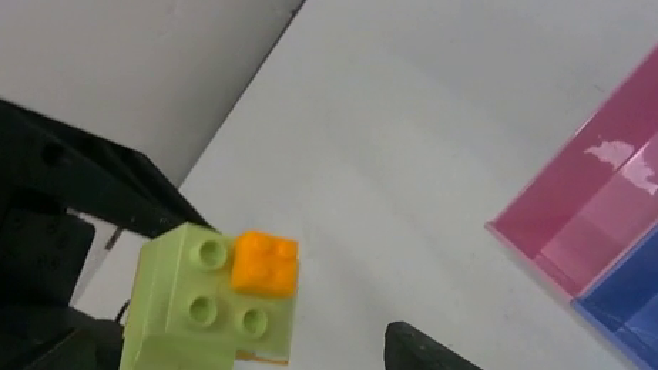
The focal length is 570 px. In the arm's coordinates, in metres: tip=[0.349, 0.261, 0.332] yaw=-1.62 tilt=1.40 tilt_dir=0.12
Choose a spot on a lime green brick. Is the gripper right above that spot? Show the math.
Lime green brick: at (191, 323)
Where the gripper would land: (292, 351)
Offset right in the picture ≈ -0.011 m
Offset up in the picture ≈ 0.004 m
Picture right, in the arm's axes = (cos(yaw), sin(yaw)) = (cos(-1.62), sin(-1.62)) = (-0.049, -0.999)
Picture up, in the arm's axes = (-sin(yaw), cos(yaw)) = (0.999, -0.049)
Move = offset right × picture right + offset up × picture up = -0.011 × (-0.049, -0.999) + 0.004 × (0.999, -0.049) = (0.005, 0.011) m
Goal = tip + move = (0.349, 0.261) + (0.005, 0.011) = (0.354, 0.272) m
Length of the move = √(0.005² + 0.011²) = 0.012 m
Lined up (within 0.02 m)? 0.012 < 0.02, so yes
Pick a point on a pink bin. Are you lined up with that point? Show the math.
Pink bin: at (641, 152)
Where the gripper would land: (292, 351)
Offset right in the picture ≈ 0.072 m
Offset up in the picture ≈ 0.177 m
Picture right, in the arm's axes = (cos(yaw), sin(yaw)) = (cos(-1.62), sin(-1.62)) = (-0.049, -0.999)
Picture up, in the arm's axes = (-sin(yaw), cos(yaw)) = (0.999, -0.049)
Move = offset right × picture right + offset up × picture up = 0.072 × (-0.049, -0.999) + 0.177 × (0.999, -0.049) = (0.173, -0.081) m
Goal = tip + move = (0.349, 0.261) + (0.173, -0.081) = (0.522, 0.180) m
Length of the move = √(0.173² + (-0.081)²) = 0.191 m
Lined up (within 0.02 m)? 0.191 ≥ 0.02, so no
